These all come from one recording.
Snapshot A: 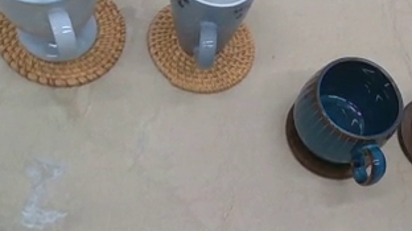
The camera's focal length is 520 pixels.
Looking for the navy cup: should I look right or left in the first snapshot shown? Right.
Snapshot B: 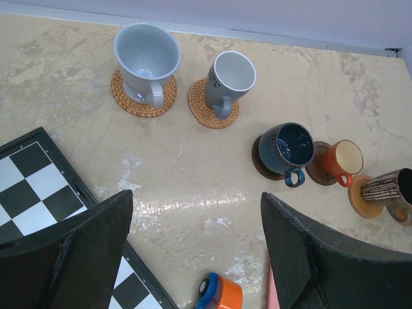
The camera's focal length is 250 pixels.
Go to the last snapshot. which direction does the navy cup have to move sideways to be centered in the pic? Left.
